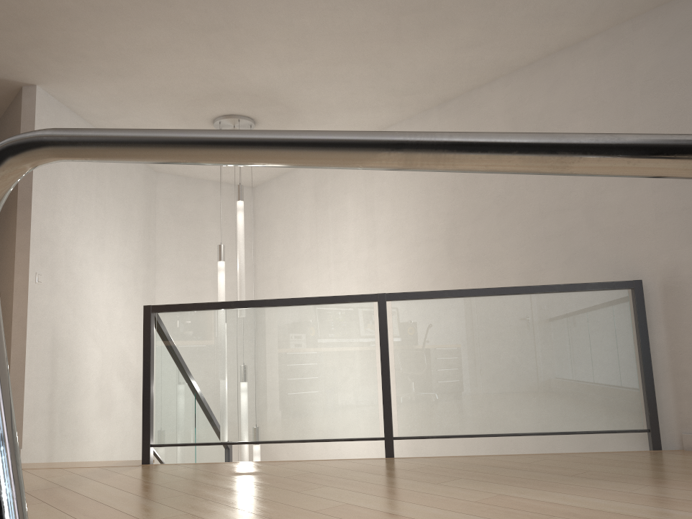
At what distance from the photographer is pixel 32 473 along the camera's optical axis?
12.7 feet

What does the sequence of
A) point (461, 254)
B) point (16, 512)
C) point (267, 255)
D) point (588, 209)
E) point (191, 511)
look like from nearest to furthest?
point (16, 512), point (191, 511), point (588, 209), point (461, 254), point (267, 255)

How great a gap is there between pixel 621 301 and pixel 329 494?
2176mm

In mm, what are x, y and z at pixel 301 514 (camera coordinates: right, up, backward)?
(-178, -1007, -2528)

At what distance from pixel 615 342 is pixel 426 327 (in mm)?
1134

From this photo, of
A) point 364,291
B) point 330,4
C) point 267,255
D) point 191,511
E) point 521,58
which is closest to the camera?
point 191,511

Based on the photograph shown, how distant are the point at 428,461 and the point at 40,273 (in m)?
3.05

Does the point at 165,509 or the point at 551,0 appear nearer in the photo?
the point at 165,509

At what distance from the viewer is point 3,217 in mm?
4936

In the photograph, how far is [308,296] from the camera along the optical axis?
668 centimetres

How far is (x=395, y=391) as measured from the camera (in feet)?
18.3

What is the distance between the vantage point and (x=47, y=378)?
183 inches

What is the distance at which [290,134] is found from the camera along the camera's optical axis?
236mm

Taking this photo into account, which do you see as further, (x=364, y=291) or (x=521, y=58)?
(x=364, y=291)

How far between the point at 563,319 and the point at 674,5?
2.05 metres

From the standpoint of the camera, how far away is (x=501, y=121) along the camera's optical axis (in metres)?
4.89

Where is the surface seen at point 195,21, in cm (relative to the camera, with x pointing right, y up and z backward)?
(-93, 147, -394)

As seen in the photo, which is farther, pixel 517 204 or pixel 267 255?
pixel 267 255

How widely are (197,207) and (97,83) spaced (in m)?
2.57

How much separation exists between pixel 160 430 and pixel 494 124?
3282mm

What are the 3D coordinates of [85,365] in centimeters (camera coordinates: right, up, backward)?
(-212, -86, -521)

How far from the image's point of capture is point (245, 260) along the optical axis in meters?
7.49

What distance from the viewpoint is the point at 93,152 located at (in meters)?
0.25
